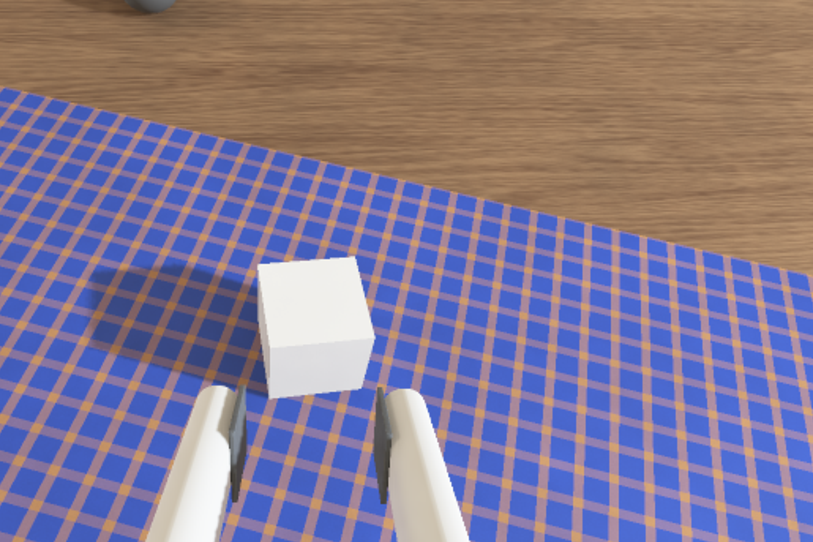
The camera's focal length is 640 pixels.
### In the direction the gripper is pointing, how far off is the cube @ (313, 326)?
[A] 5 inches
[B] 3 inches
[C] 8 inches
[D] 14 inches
B

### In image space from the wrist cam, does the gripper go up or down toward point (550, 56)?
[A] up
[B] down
A

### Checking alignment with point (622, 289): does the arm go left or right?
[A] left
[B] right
B

